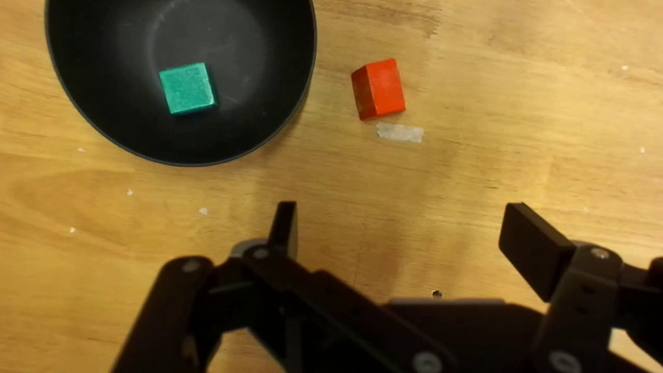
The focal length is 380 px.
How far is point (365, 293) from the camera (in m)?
0.354
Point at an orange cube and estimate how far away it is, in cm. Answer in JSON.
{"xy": [376, 78], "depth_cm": 30.4}
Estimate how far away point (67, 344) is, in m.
0.346
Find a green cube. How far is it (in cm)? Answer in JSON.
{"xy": [185, 79], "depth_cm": 29.8}
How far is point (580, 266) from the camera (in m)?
0.109
